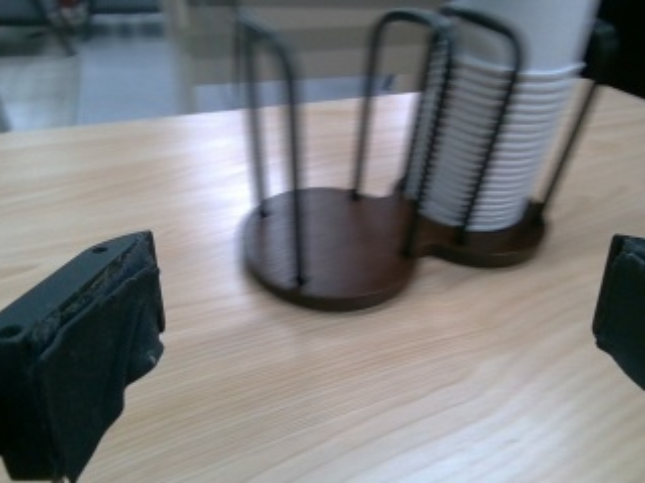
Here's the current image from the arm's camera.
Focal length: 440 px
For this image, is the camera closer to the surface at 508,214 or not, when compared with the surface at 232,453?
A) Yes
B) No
B
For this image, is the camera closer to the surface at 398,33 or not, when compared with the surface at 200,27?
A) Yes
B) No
B
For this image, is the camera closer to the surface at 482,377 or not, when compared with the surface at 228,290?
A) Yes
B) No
A
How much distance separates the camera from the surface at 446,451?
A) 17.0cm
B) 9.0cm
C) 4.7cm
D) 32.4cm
A
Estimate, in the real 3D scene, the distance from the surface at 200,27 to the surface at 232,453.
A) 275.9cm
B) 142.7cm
B
